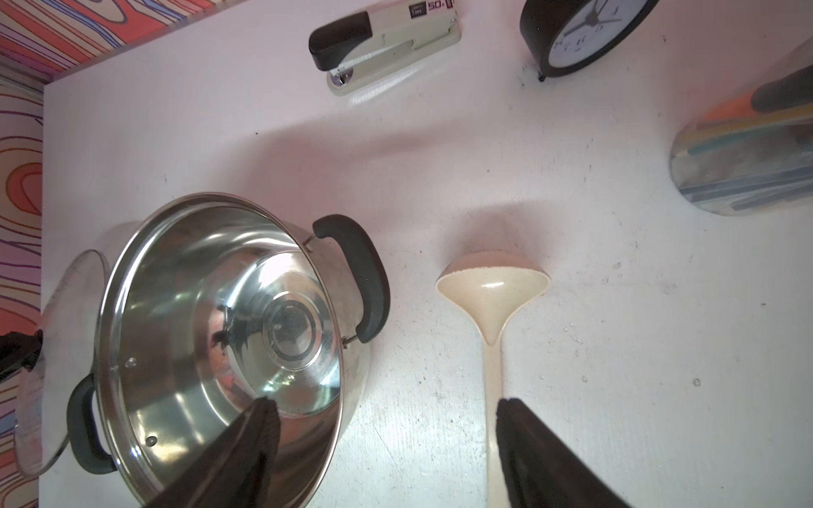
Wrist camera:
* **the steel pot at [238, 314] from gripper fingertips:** 33.6 cm
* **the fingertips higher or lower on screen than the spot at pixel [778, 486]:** higher
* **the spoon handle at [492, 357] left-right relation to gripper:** right
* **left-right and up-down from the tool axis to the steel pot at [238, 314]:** 20.0 cm left and 14.1 cm down
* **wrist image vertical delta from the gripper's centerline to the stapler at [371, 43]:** 13.6 cm up
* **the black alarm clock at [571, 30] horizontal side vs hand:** right
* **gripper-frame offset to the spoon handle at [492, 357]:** 9.4 cm right, 11.7 cm down and 14.1 cm forward
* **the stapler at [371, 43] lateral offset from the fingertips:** 2.4 cm left
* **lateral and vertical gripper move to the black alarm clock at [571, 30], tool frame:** 13.5 cm right and 13.3 cm up
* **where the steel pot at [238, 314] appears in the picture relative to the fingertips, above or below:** above
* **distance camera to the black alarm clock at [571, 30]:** 21.6 cm
